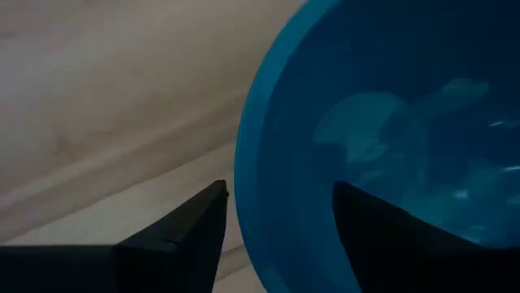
(1) Could you work out the full three-part move from my fingertips to the blue bowl at (x=382, y=110) in cm? Round it. Number only. Positive means left and down and forward.
Solution: [-6, -3, +5]
